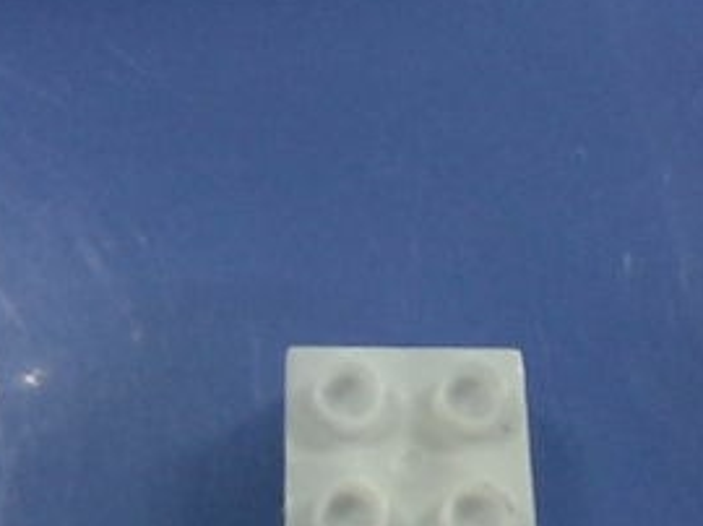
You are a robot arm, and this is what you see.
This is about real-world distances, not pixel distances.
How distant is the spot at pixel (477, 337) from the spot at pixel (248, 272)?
3.7 centimeters

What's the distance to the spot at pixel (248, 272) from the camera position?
18.9 centimeters

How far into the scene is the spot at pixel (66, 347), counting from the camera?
18.2 centimeters

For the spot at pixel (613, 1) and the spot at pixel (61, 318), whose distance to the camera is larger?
the spot at pixel (613, 1)

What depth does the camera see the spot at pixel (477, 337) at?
18.7 centimeters

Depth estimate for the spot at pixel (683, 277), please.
19.3 centimeters

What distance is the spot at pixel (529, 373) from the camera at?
18.4 centimeters

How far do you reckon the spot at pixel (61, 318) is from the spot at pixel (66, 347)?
0.5 centimeters

